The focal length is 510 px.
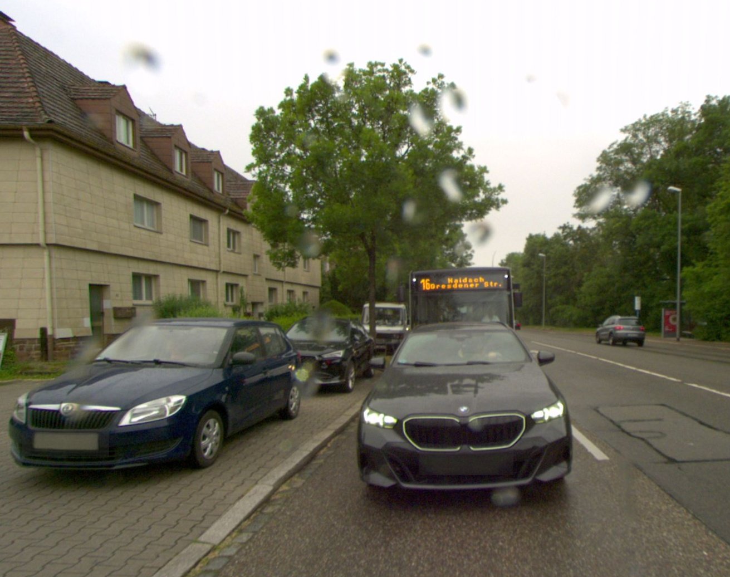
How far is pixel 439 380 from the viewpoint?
17.0 feet

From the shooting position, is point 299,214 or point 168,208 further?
point 168,208

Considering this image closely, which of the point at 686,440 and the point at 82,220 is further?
the point at 82,220

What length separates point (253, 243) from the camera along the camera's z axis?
2925 centimetres

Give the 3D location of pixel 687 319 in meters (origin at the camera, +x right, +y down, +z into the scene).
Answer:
(26.73, 2.41, 37.44)

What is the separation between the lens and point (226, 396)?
5.67 metres

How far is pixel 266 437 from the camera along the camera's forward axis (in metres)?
7.22

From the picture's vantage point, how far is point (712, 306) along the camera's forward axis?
2867cm

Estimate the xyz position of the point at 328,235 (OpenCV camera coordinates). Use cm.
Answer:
(-79, -136, 1409)

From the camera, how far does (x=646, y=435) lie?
20.6 feet

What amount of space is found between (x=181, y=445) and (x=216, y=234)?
20.9m

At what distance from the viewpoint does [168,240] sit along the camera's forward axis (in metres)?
21.1

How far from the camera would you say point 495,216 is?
15893 mm

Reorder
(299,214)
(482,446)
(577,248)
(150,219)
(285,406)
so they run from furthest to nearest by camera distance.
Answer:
(577,248) → (150,219) → (299,214) → (285,406) → (482,446)

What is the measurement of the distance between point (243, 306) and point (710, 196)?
40.0 metres

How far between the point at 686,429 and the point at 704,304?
2939cm

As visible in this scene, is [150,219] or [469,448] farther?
[150,219]

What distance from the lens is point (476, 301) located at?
11839 millimetres

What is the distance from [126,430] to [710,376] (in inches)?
534

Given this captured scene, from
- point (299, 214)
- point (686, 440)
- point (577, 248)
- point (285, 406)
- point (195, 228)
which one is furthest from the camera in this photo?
point (577, 248)

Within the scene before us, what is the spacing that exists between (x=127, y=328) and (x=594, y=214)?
42.4 m

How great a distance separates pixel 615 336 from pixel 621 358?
332 inches

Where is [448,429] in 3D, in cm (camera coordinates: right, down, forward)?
(69, 113, 394)
